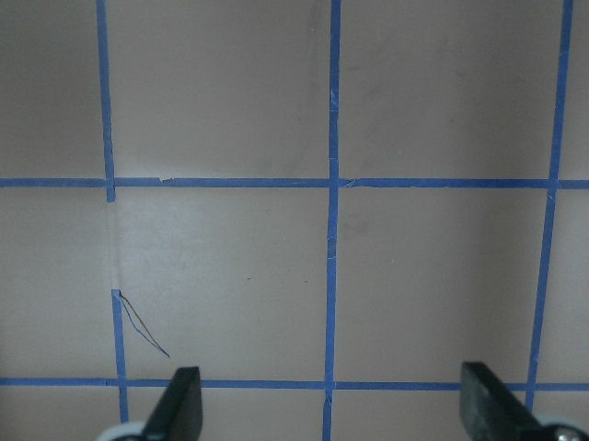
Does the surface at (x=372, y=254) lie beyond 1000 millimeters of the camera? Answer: Nope.
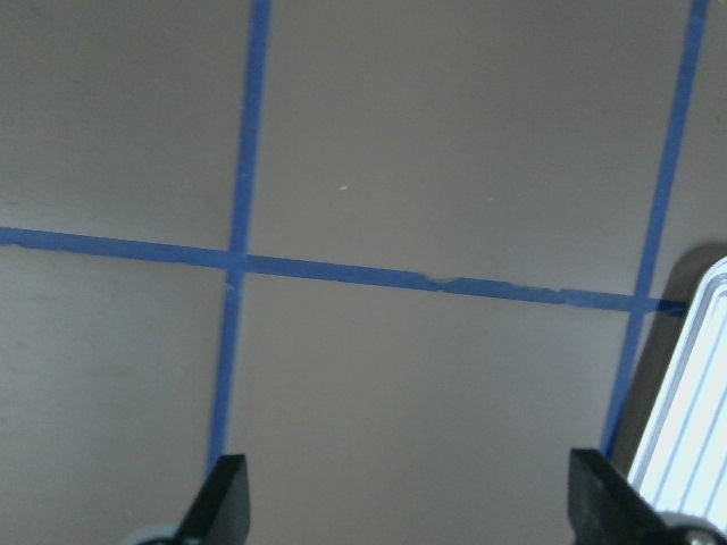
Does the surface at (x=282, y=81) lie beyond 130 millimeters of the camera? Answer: Yep.
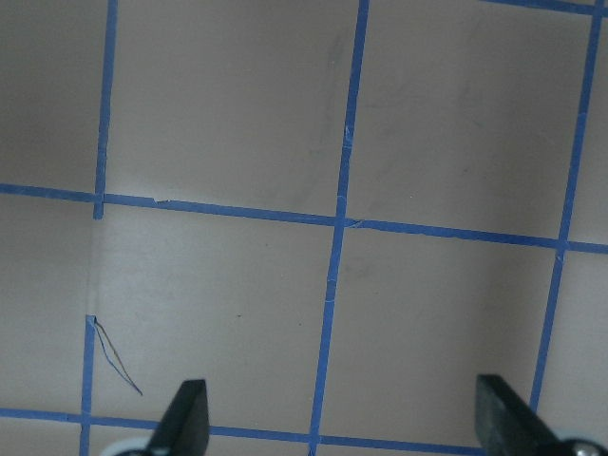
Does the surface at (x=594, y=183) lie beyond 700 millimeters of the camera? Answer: Nope.
